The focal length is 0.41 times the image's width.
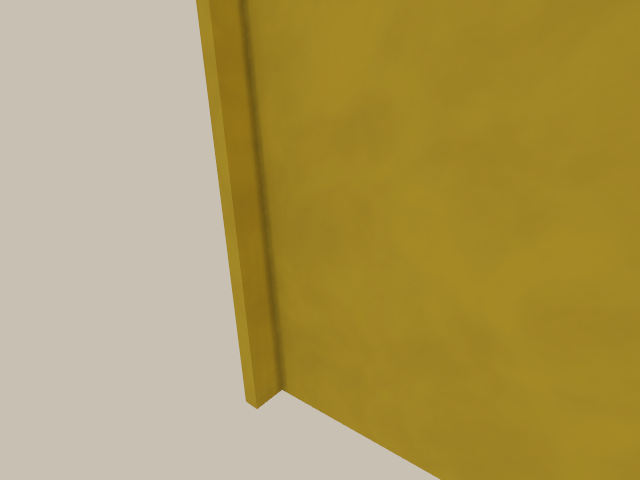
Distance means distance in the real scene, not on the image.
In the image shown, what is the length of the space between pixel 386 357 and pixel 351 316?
0.210 m

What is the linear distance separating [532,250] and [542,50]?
19.67 inches

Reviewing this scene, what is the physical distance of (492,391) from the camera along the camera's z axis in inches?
34.10

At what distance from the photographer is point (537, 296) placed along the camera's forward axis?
0.754m

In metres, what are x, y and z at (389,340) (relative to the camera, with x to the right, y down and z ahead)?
(0.274, 0.396, 1.077)

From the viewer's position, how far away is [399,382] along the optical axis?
3.537 ft

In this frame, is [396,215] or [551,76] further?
[396,215]

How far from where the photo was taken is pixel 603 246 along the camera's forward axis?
656mm

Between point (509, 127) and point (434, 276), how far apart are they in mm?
482

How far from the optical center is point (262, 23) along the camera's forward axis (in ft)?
4.050

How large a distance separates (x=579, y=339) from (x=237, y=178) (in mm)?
1345

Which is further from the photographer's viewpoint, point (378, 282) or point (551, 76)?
point (378, 282)

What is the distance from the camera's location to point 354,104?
3.316 feet

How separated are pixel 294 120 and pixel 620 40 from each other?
98.4 cm

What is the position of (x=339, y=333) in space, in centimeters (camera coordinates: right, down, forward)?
(8.8, 42.3, 123.7)

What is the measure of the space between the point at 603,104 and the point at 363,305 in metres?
0.899

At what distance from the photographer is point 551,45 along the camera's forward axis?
65.8 cm

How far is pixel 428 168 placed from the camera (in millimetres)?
881

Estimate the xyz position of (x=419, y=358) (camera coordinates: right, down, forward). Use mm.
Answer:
(367, 437, 1007)

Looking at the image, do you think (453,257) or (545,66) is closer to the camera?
(545,66)

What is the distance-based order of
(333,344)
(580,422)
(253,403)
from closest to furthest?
(580,422), (333,344), (253,403)

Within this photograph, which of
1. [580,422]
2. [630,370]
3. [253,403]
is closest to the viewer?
[630,370]

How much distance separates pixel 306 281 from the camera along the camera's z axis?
1319mm
